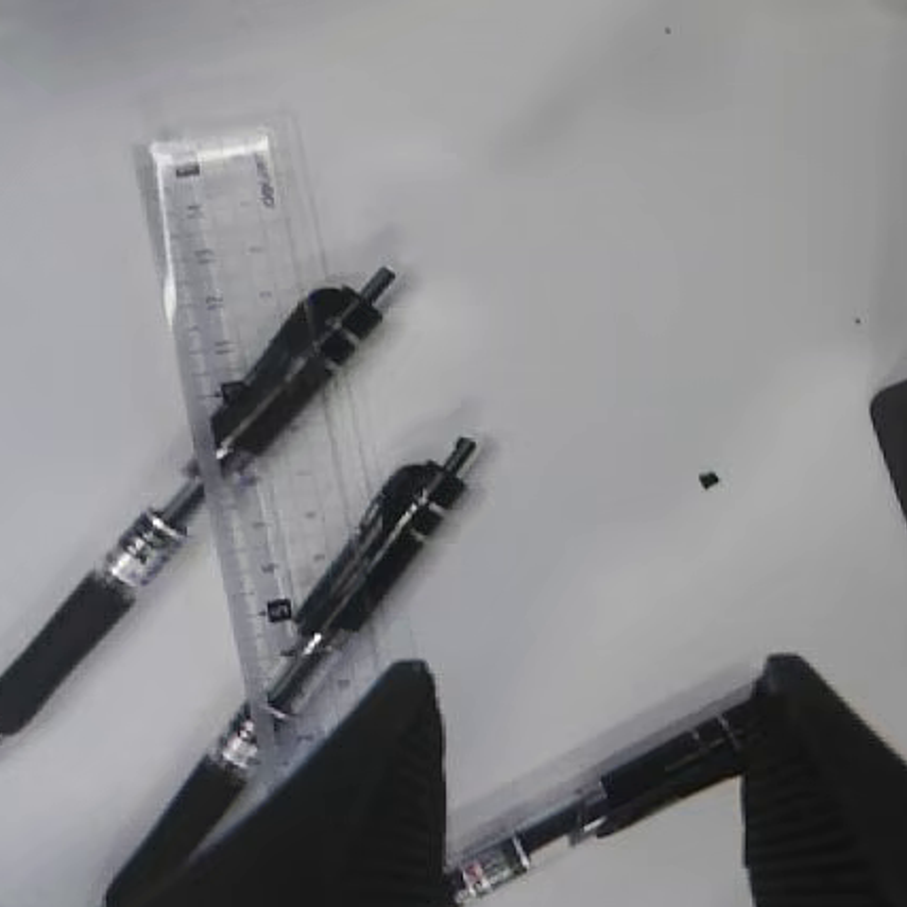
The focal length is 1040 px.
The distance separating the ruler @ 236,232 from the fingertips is 16 cm.
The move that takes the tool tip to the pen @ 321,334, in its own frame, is 6 cm left, 0 cm up and 13 cm forward.
